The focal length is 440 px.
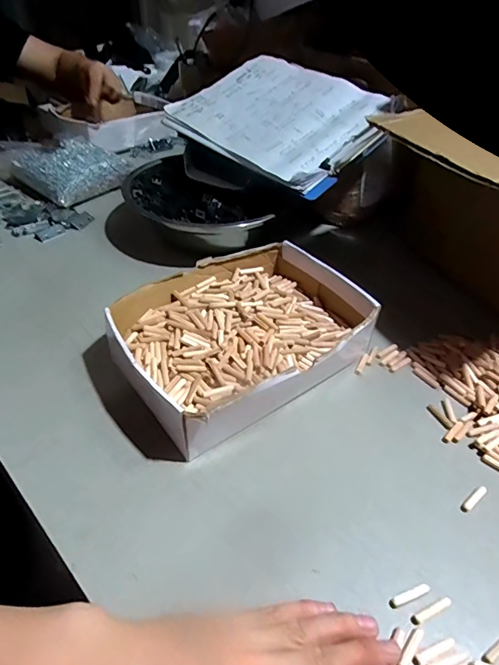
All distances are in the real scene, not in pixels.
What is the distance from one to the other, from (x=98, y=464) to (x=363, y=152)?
477 millimetres

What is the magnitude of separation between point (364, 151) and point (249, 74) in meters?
0.274

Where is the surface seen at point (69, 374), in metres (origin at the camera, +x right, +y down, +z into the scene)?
(-0.186, 0.044, 0.457)

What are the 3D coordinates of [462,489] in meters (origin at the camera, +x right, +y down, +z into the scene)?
(0.178, 0.132, 0.370)

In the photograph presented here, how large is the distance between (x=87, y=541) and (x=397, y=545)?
0.234 m

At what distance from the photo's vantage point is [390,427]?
0.418 metres

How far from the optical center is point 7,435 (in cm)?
40.5

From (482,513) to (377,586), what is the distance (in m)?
0.110

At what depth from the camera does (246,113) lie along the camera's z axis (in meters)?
0.651

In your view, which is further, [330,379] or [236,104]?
[236,104]

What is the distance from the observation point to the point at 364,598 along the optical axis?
308mm

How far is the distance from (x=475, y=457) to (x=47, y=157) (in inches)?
28.72

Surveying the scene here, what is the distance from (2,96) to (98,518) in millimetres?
2191

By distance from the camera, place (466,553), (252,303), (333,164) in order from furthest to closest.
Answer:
(333,164), (252,303), (466,553)

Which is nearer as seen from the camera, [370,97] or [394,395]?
[394,395]

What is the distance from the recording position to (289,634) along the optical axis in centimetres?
26.8

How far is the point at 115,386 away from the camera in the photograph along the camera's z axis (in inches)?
17.08

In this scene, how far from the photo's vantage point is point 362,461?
0.391 meters

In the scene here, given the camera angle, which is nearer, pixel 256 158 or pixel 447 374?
pixel 447 374

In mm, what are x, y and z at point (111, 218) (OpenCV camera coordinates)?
(-215, -177, 688)

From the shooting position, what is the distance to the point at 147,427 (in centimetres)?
38.8

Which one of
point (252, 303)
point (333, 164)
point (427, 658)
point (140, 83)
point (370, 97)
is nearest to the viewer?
point (427, 658)

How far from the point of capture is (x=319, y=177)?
55.0 cm
